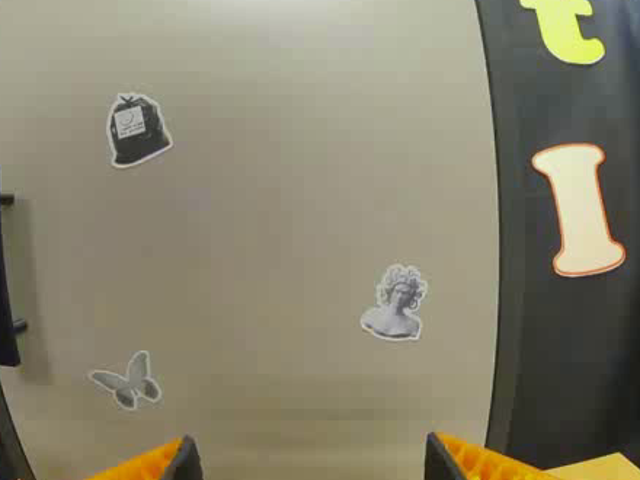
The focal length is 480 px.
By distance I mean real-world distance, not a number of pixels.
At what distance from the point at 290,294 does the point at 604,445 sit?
964mm

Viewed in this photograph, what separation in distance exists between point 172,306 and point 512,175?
232 millimetres

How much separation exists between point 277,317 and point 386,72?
0.184 m

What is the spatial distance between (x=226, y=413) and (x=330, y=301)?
11.3 cm

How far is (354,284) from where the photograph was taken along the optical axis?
0.278 m

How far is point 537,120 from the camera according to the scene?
102.5cm

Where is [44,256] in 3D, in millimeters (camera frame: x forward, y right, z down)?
(276, -187, 14)

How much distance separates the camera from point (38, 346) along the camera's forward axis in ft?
0.922

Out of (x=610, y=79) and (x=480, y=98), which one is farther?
(x=610, y=79)

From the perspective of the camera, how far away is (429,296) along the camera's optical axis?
0.910ft

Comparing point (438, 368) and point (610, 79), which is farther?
point (610, 79)

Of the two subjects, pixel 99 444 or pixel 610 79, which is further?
pixel 610 79

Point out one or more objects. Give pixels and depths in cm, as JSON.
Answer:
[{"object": "cabinet door", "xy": [232, 223], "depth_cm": 27.6}]

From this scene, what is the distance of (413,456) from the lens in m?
0.288

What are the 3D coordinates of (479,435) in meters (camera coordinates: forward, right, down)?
(0.285, 0.112, 0.155)

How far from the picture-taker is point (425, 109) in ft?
0.876

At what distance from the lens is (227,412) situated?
0.287m

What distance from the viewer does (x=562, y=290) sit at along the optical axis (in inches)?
36.55
